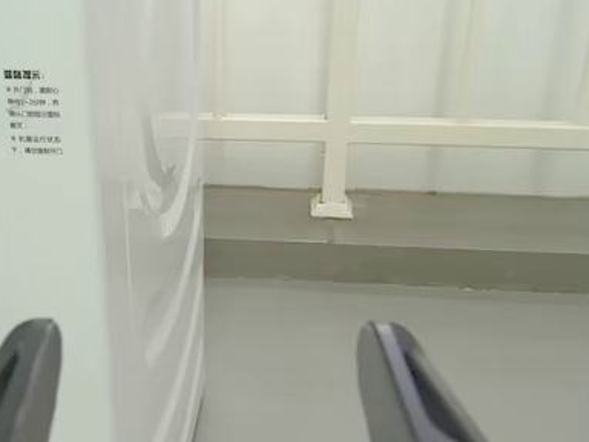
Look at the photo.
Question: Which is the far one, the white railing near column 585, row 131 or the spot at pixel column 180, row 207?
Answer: white railing near column 585, row 131

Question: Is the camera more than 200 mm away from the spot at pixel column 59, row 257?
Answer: Yes

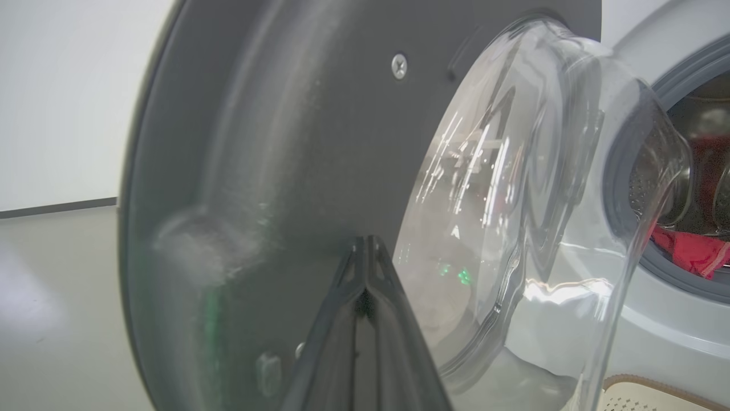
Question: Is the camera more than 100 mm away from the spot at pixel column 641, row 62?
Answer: Yes

